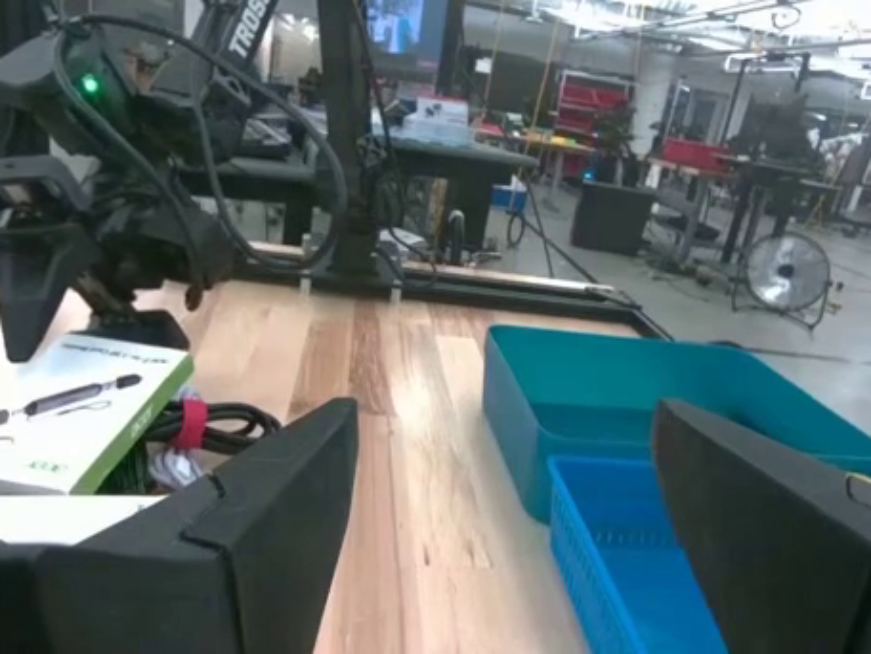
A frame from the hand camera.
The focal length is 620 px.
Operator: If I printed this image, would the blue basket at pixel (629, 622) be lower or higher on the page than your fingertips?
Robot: lower
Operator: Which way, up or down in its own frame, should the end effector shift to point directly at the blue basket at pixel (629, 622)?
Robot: down
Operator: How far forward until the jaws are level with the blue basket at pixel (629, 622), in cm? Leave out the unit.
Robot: 9.9
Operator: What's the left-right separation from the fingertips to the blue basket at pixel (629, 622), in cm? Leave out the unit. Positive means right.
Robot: 6.5
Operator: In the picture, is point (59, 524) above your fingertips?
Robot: no
